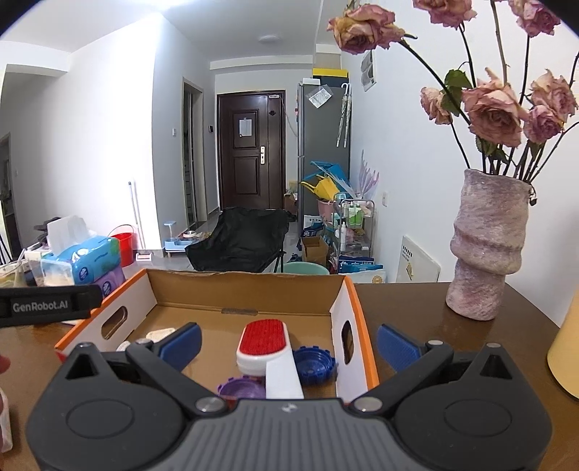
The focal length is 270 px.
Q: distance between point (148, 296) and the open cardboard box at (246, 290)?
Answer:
6.7 inches
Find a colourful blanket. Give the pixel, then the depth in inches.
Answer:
colourful blanket not visible
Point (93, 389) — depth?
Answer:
2.0 inches
